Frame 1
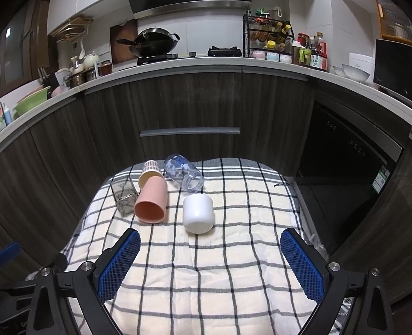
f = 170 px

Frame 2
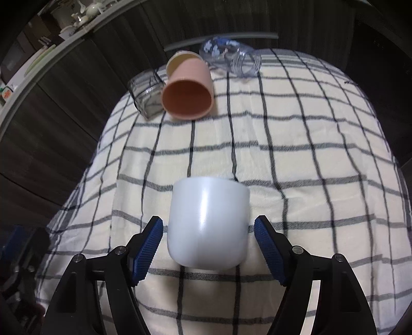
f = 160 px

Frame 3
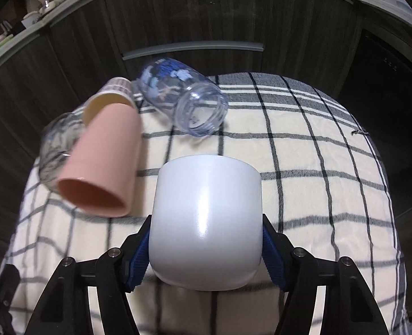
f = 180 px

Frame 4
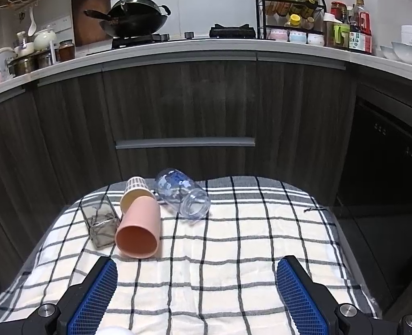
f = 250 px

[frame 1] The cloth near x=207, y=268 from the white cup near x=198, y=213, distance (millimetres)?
approx. 109 mm
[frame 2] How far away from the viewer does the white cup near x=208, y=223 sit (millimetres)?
approx. 93 mm
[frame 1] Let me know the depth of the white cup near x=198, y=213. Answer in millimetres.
approx. 329 mm
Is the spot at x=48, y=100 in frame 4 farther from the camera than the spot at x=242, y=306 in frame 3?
yes
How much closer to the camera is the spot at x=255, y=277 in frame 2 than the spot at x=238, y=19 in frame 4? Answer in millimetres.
1128 mm
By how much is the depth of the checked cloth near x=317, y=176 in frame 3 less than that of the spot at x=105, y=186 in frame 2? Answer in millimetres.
54 mm
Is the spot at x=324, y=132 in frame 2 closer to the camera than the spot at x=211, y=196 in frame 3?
no
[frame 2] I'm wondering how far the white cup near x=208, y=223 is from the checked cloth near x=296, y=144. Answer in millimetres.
approx. 156 mm
